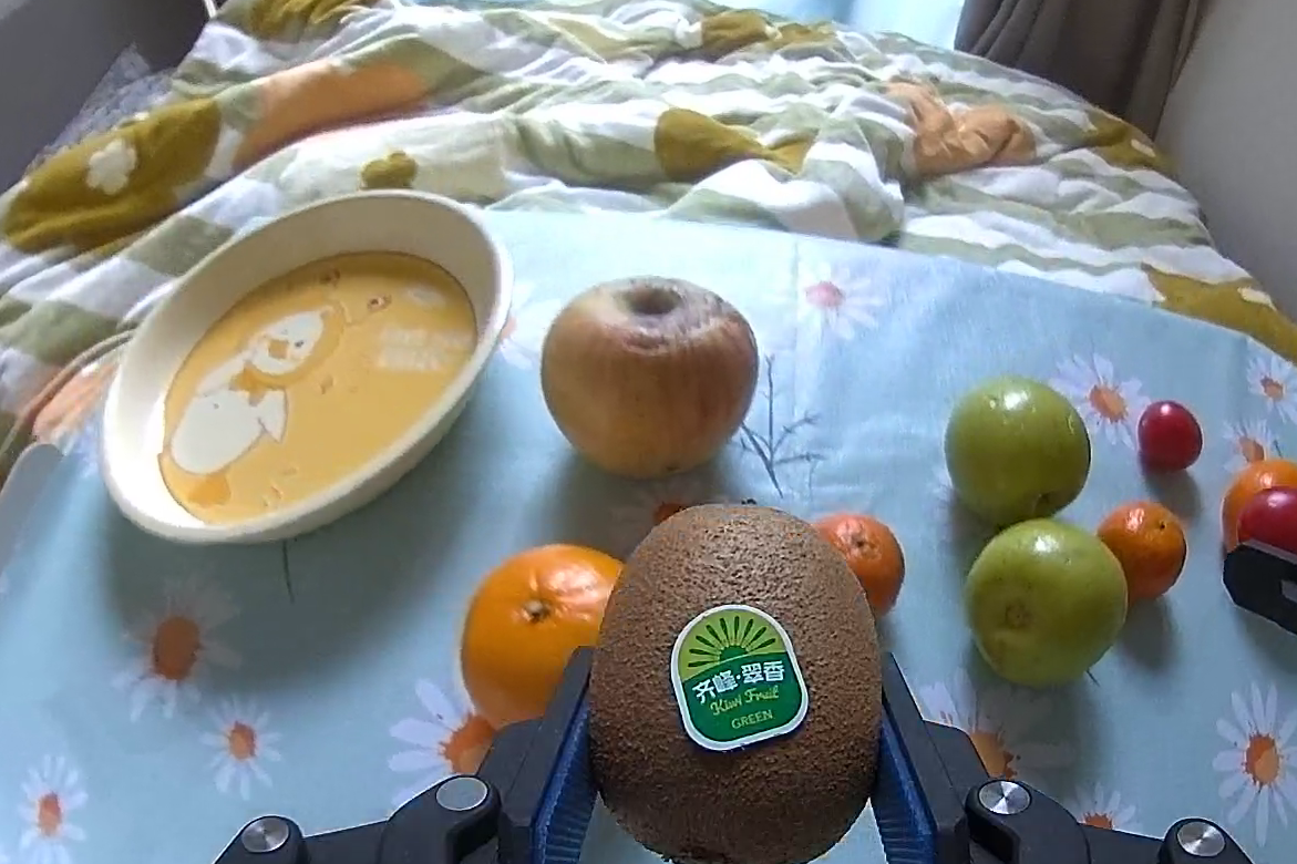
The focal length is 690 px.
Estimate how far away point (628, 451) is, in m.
0.21
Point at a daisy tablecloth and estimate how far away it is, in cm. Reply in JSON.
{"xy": [298, 702], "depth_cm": 18.5}
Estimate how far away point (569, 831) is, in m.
0.08
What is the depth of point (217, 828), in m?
0.15
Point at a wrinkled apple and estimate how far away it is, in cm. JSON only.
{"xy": [649, 376], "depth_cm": 19.8}
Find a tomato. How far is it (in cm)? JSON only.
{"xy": [1292, 525], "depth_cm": 14.1}
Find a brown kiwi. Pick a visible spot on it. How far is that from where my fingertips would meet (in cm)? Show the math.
Where the fingertips would meet: pixel (733, 671), depth: about 13.1 cm
Brown kiwi: pixel (738, 691), depth: about 9.1 cm
Ahead = object depth - fingertip depth = 9.1 - 13.1 = -4.0 cm
Right of the fingertips: about 0.1 cm
Down from the fingertips: about -0.8 cm
Total distance = sqrt(ahead^2 + right^2 + down^2) = sqrt((-4.0)^2 + 0.1^2 + (-0.8)^2) = 4.1 cm
